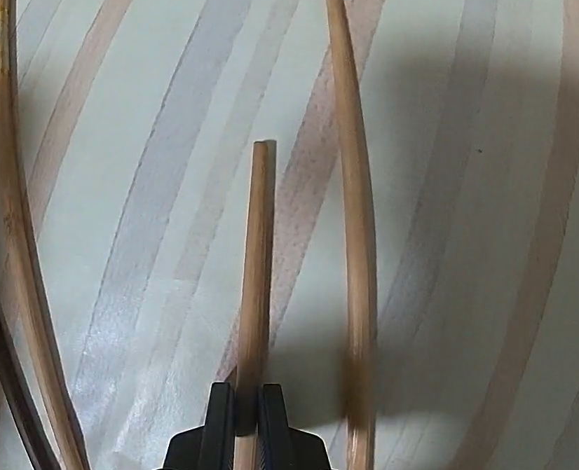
From the lens, pixel (413, 452) is about eleven centimetres away.
In the real scene, pixel (413, 452) and pixel (251, 16) are separated by fourteen centimetres, point to point.
The 3D distance between pixel (370, 374) and pixel (154, 183) comes to eight centimetres.
Looking through the camera, pixel (489, 195) is about eleven centimetres away.
From pixel (338, 328) to pixel (489, 195) it is six centimetres.
The distance from the camera to pixel (375, 217) is eleven centimetres.
Judging by eye, pixel (338, 328) is eleven centimetres from the camera.
